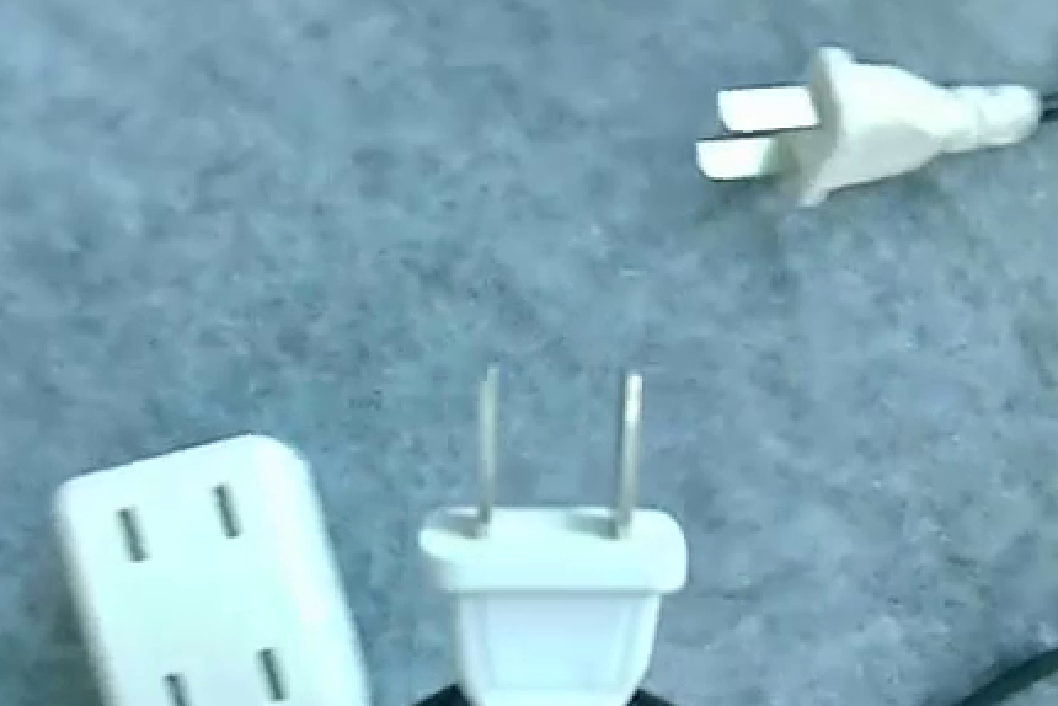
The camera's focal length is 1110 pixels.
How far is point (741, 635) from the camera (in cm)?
16.5
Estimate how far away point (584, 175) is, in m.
0.172
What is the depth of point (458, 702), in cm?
11.4
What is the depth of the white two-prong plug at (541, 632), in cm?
11.2
